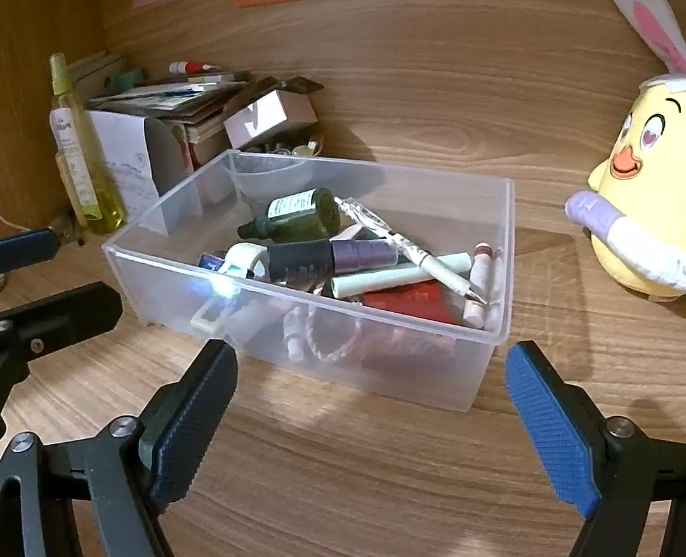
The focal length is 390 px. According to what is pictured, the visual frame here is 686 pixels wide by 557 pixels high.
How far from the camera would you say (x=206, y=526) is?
0.561 feet

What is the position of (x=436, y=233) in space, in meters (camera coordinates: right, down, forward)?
(0.078, -0.037, 0.320)

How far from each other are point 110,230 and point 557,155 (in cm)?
50.2

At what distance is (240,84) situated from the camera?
1.227 feet

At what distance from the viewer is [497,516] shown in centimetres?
16.1

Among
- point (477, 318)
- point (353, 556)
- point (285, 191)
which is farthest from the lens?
point (285, 191)

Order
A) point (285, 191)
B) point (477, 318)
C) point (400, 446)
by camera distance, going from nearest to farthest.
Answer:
point (400, 446)
point (477, 318)
point (285, 191)

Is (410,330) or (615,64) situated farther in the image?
(615,64)

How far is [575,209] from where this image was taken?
0.256 meters

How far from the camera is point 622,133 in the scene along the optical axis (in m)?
0.239

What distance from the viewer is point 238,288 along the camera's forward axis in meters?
0.206

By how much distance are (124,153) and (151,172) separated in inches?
2.00

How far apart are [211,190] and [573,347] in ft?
1.061

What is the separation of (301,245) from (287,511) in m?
0.182

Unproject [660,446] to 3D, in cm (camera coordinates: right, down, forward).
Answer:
(7.1, 4.1, 6.1)

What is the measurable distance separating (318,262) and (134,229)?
5.52 inches

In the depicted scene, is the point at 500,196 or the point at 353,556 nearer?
the point at 353,556

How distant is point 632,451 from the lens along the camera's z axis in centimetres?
6.0

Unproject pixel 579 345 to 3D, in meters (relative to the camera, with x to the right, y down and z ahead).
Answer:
(0.163, 0.050, 0.235)

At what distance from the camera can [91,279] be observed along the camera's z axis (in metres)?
0.348

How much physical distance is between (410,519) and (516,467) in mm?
63

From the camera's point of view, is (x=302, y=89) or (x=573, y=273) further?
(x=302, y=89)

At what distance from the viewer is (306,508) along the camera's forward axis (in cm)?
17.9
